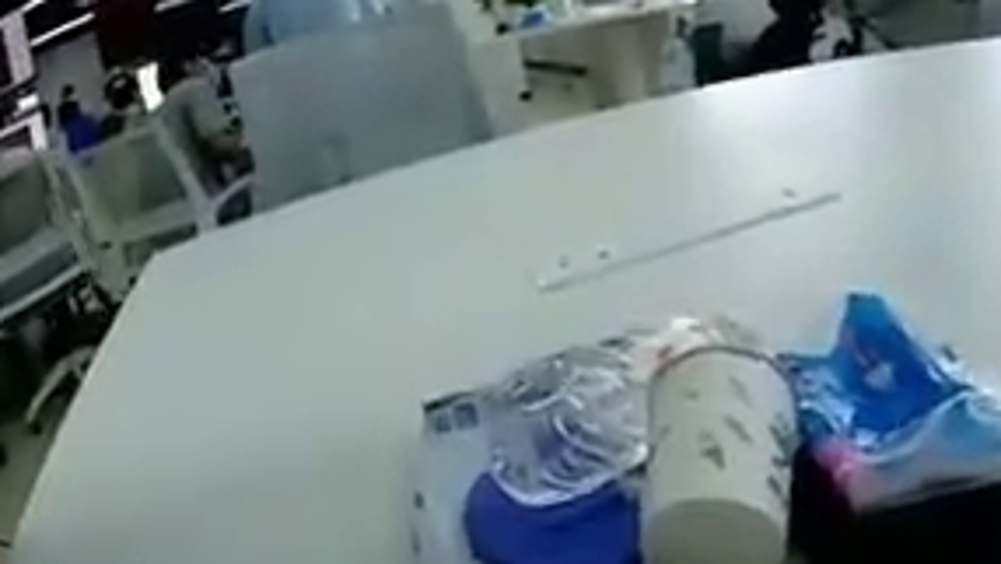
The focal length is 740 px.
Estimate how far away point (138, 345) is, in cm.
64.9
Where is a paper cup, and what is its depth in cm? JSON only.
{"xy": [726, 432], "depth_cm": 26.7}
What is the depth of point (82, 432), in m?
0.505
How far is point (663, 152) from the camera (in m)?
0.873
